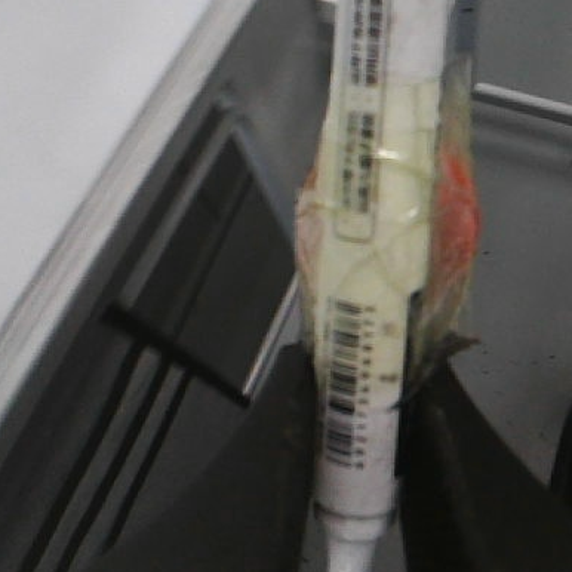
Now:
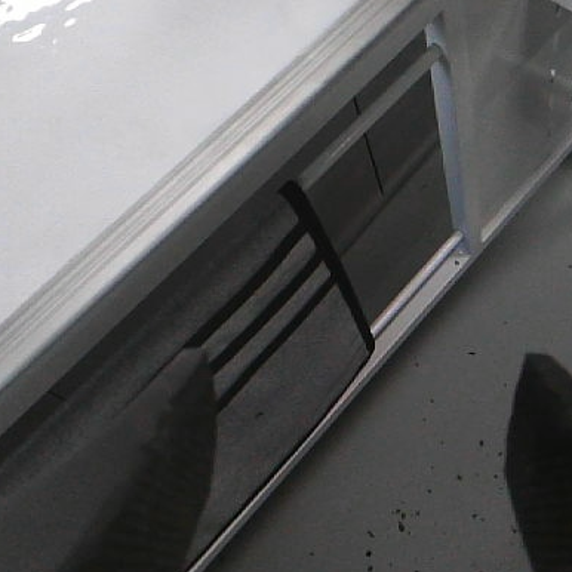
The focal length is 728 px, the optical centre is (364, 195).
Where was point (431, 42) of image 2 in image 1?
[226, 105]
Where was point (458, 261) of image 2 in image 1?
hidden
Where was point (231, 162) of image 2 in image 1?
[40, 342]
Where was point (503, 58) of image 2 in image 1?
[301, 90]
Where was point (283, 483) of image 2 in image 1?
hidden
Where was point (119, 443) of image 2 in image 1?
on the gripper
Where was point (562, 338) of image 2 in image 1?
hidden
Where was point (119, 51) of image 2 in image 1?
out of view
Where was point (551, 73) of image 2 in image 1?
hidden
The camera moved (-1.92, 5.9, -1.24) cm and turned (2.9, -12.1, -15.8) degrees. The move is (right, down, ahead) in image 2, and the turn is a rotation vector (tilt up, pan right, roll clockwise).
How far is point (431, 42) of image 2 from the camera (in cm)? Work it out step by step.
Match in image 1: (226, 105)
Lens distortion: small
Without the rotation = (226, 105) rotated by (-2.9, 12.1, 15.8) degrees = (404, 130)
Shift in y = 130 - 42 = 88 px
Pixels from centre = 130 - 195 = -65 px
Depth = (focal length × move down - pixels from centre × move ahead) / shift = (728 × 5.9 - (-65) × (-1.24)) / 88 = (4295.2 - 80.6) / 88 = 4214.6 / 88 = 47.9 cm
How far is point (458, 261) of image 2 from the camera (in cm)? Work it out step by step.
Match in image 1: hidden, so can't triangulate
Depth ≈ 72.6 cm
